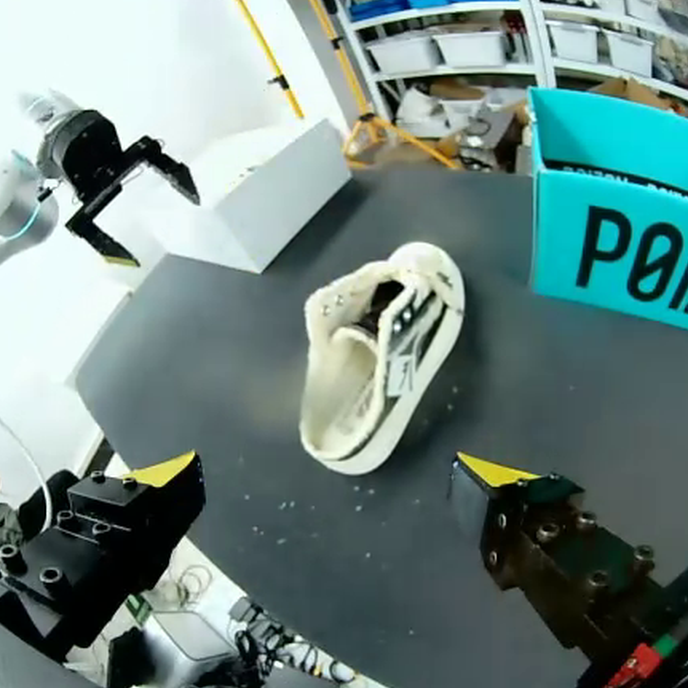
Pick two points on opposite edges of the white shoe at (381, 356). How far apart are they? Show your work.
Physical span ≈ 13.2 cm
Endpoints: (304, 312), (429, 384)
Span in pixels = √((429 − 304)² + (384 − 312)²) = 144 px
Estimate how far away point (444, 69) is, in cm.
146.6
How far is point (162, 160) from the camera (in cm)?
29.2
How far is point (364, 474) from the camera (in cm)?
28.9
